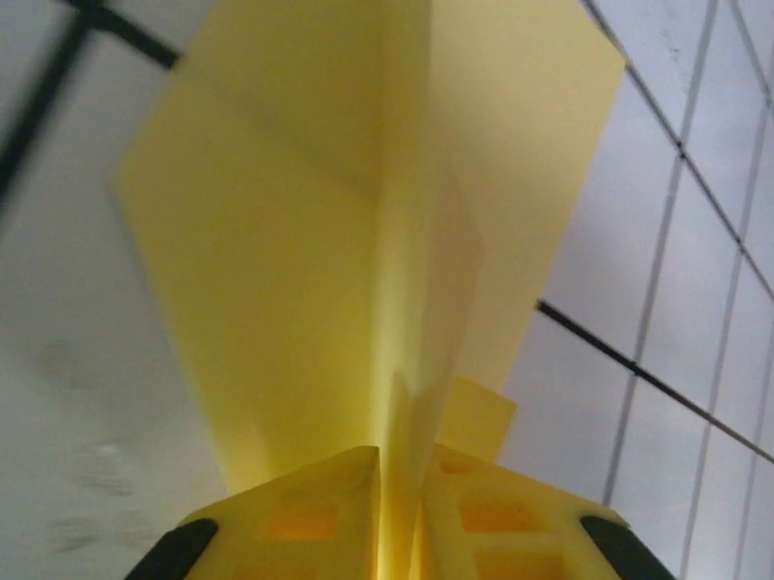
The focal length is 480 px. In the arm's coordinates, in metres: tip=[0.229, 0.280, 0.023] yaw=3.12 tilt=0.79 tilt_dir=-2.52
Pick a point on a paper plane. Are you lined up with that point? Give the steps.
Paper plane: at (328, 242)
Where the gripper would land if lowered straight down: (354, 451)
Error right in the image ≈ -0.007 m
Error up in the image ≈ 0.045 m
Image right, in the arm's axes = (cos(yaw), sin(yaw)) = (cos(3.12), sin(3.12)) = (-1.000, 0.022)
Image up, in the arm's axes = (-sin(yaw), cos(yaw)) = (-0.022, -1.000)
Move = error right × image right + error up × image up = -0.007 × (-1.000, 0.022) + 0.045 × (-0.022, -1.000) = (0.006, -0.045) m
Goal = tip + move = (0.229, 0.280) + (0.006, -0.045) = (0.235, 0.235) m
Distance to move = √(0.006² + (-0.045)²) = 0.045 m
Lined up (within 0.02 m)? 0.045 ≥ 0.02, so no
